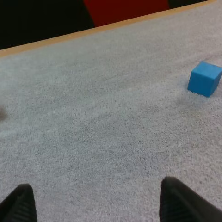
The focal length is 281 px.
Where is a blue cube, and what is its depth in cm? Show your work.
Position in the image: (206, 78)
Opposite edges: (199, 94), (209, 63)
Size in pixels = √((209 − 199)² + (94 − 63)²) = 33 px
True size ≈ 5.4 cm
Depth = focal length × true size ÷ size in pixels = 281 × 5.4 ÷ 33 = 46.0 cm
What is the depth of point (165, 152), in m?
0.388
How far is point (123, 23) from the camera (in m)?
0.711
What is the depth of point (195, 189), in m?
0.341
